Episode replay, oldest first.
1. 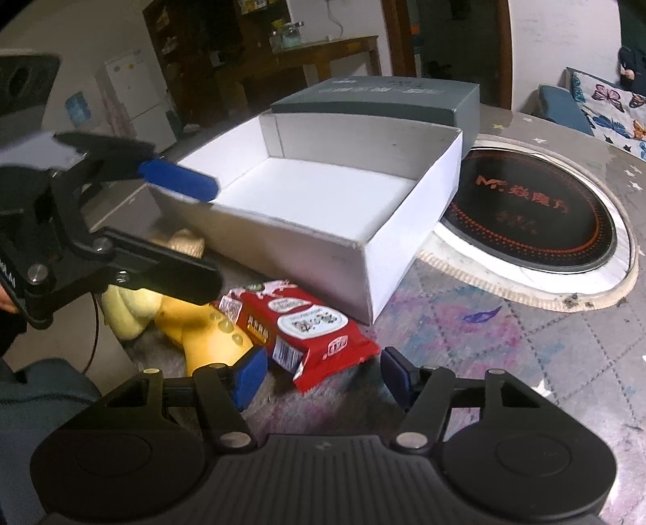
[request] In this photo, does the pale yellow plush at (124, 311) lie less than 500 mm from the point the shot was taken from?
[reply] yes
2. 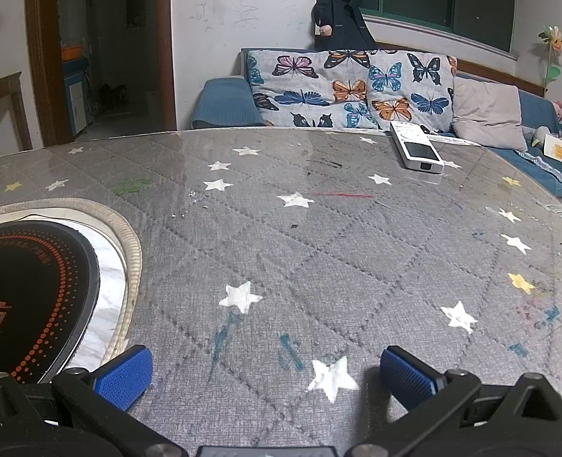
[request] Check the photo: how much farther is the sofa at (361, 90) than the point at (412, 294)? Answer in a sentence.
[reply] The difference in camera distance, the sofa at (361, 90) minus the point at (412, 294), is 1481 mm.
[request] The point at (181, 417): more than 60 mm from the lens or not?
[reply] yes
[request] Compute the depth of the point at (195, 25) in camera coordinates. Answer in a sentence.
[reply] The point at (195, 25) sits 1639 mm from the camera.
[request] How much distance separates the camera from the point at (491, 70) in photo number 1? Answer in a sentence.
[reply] In camera coordinates, the point at (491, 70) in photo number 1 has a depth of 2368 mm.
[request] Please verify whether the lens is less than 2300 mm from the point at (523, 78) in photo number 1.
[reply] yes
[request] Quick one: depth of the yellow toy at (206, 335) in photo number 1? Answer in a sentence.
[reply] The range from the camera to the yellow toy at (206, 335) in photo number 1 is 154 mm.
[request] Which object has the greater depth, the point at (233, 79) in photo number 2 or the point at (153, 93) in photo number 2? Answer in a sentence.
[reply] Checking the point at (233, 79) in photo number 2 against the point at (153, 93) in photo number 2, the farther from the camera turns out to be the point at (153, 93) in photo number 2.
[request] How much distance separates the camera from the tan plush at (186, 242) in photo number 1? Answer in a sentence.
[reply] As far as I can tell, the tan plush at (186, 242) in photo number 1 is 244 mm from the camera.
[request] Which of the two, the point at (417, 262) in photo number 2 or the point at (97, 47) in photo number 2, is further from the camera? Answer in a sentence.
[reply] Between the point at (417, 262) in photo number 2 and the point at (97, 47) in photo number 2, the one lying at greater depth is the point at (97, 47) in photo number 2.
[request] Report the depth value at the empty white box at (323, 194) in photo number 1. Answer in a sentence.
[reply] As far as I can tell, the empty white box at (323, 194) in photo number 1 is 307 mm from the camera.
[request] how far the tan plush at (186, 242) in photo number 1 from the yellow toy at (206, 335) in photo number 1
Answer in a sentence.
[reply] Measured in 3D, the distance from the tan plush at (186, 242) in photo number 1 to the yellow toy at (206, 335) in photo number 1 is 123 mm.
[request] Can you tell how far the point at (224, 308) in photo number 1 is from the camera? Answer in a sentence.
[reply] As far as I can tell, the point at (224, 308) in photo number 1 is 167 mm from the camera.
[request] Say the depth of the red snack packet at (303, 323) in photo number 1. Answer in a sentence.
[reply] Measured from the camera, the red snack packet at (303, 323) in photo number 1 is 151 mm away.
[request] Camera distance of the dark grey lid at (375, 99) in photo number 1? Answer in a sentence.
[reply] The range from the camera to the dark grey lid at (375, 99) in photo number 1 is 326 mm.
